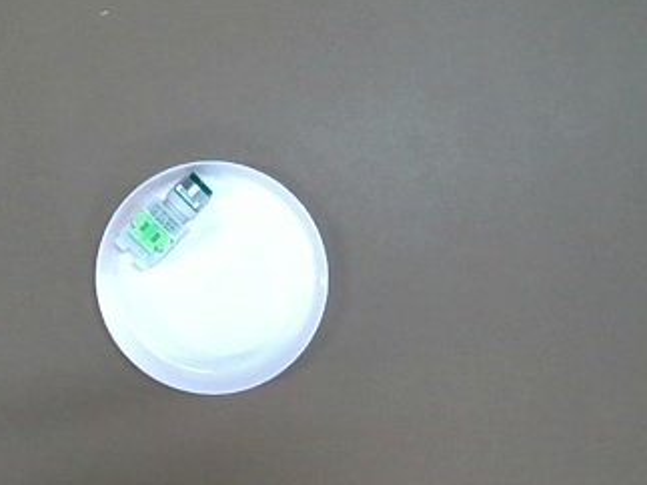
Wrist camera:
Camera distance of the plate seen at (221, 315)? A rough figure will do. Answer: Maybe 63 cm.
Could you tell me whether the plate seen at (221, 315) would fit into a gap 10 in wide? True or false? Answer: True
